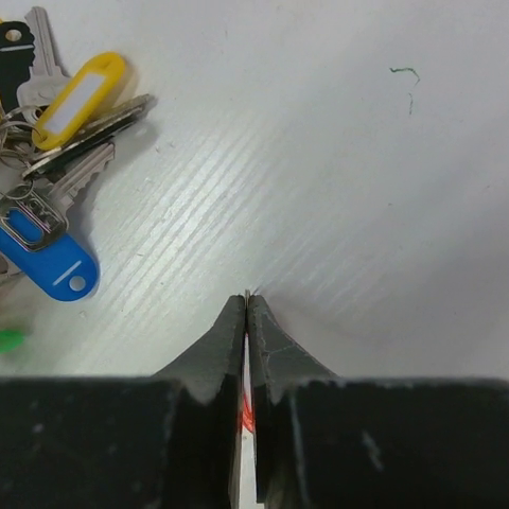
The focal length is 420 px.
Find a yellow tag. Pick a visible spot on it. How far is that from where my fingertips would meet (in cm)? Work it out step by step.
Where the fingertips would meet: pixel (247, 302), depth ~ 14.9 cm
Yellow tag: pixel (100, 74), depth ~ 16.1 cm
Forward = object depth - fingertip depth = 16.1 - 14.9 = 1.2 cm
Right of the fingertips ~ -5.8 cm
Down from the fingertips ~ -8.8 cm
Straight-line distance = sqrt(forward**2 + right**2 + down**2) = sqrt(1.2**2 + (-5.8)**2 + (-8.8)**2) = 10.6 cm
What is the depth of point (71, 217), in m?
0.173
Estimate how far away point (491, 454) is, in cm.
3.0
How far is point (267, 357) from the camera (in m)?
0.088
